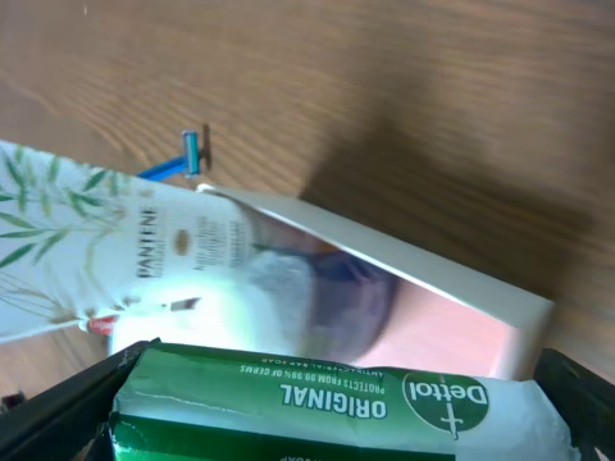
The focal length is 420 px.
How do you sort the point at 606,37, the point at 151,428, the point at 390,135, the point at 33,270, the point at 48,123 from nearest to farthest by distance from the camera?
the point at 151,428
the point at 33,270
the point at 606,37
the point at 390,135
the point at 48,123

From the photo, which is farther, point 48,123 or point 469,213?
point 48,123

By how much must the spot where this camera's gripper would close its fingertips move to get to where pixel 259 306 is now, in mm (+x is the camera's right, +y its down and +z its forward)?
(-29, 1, 99)

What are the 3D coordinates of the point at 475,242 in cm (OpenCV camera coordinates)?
(10.2, 0.7, 24.2)

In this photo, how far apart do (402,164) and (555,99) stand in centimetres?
9.6

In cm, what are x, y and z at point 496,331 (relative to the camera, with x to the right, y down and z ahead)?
(11.0, 5.8, 23.3)

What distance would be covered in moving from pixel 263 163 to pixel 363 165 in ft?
0.314

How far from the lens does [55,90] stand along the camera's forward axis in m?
0.585

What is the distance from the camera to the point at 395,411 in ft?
0.245

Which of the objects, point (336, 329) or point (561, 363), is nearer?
point (561, 363)

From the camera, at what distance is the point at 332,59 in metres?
0.312

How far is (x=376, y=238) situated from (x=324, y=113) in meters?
0.111

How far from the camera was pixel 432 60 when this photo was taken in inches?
10.38

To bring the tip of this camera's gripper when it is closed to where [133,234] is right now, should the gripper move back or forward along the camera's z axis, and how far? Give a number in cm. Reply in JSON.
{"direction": "forward", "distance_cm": 9.2}

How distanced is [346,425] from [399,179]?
0.720 ft

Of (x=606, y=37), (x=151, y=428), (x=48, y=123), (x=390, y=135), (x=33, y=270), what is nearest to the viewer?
(x=151, y=428)

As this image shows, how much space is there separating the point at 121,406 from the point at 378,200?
0.227 metres

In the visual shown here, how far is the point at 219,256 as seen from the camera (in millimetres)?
216

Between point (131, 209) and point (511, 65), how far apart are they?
8.66 inches

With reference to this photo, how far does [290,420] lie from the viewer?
74mm

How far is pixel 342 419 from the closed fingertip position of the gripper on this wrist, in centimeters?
2.1

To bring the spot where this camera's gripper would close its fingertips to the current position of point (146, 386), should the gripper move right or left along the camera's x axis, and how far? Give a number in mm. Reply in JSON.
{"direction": "left", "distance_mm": 37}

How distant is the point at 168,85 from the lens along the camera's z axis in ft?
1.423

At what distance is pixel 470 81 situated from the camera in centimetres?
24.8

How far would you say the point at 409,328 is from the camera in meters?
0.265

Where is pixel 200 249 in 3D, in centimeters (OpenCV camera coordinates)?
(-5.2, 0.9, 20.8)

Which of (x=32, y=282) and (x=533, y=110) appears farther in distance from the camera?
(x=533, y=110)
